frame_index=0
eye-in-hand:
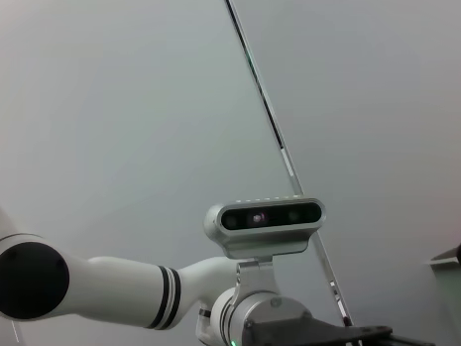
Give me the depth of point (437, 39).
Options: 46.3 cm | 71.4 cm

71.4 cm

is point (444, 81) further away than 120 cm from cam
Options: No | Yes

No

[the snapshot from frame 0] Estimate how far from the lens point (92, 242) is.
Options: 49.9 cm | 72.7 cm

72.7 cm

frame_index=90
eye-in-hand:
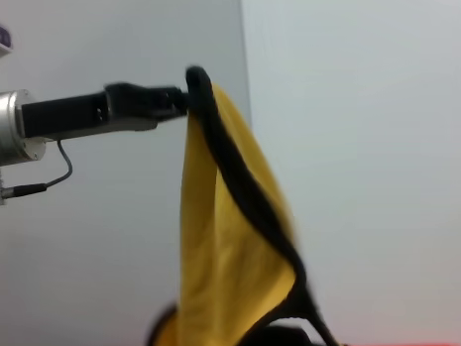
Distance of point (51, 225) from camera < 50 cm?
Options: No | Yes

No

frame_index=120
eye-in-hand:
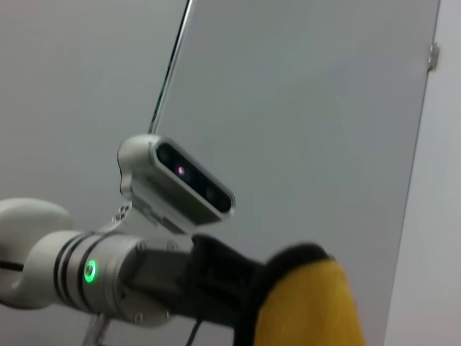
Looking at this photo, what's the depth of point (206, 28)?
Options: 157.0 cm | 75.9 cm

75.9 cm

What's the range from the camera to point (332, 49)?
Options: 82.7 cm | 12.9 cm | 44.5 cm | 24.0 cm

82.7 cm

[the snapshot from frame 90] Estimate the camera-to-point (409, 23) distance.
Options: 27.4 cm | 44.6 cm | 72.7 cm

72.7 cm

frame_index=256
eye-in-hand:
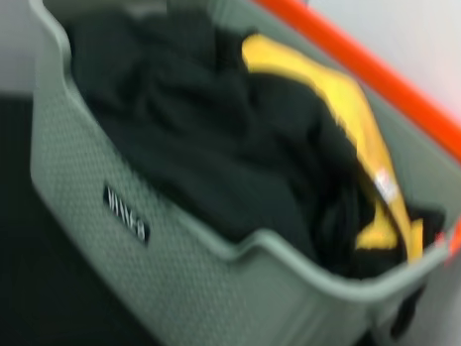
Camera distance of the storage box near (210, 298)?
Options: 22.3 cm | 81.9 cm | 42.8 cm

42.8 cm

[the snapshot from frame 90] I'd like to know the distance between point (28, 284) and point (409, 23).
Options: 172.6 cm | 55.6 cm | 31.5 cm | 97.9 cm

55.6 cm

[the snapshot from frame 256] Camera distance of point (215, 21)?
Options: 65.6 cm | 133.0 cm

65.6 cm

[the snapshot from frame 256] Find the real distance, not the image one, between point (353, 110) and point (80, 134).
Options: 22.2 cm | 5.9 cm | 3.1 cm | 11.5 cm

22.2 cm

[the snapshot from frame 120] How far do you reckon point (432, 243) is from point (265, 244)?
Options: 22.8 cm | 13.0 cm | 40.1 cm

22.8 cm

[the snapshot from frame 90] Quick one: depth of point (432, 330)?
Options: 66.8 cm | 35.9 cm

66.8 cm

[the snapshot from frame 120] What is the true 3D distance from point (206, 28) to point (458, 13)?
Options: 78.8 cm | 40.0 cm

40.0 cm

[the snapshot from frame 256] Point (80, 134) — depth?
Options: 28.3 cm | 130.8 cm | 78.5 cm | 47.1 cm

47.1 cm

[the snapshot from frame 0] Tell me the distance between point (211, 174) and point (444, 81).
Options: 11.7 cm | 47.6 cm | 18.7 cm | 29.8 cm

29.8 cm

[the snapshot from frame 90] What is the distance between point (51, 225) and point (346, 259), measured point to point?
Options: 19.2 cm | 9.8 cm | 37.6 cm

37.6 cm

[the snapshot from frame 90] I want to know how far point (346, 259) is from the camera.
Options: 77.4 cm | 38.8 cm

77.4 cm

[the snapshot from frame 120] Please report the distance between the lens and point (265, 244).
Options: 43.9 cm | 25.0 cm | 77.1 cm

77.1 cm

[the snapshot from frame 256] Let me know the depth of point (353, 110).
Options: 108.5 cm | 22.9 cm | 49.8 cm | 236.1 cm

49.8 cm

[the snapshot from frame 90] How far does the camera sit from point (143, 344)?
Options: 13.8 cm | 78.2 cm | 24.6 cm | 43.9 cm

78.2 cm

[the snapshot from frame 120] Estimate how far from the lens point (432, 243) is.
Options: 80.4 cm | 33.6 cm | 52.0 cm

80.4 cm

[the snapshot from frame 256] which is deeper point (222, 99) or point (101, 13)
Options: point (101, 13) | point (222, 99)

point (101, 13)

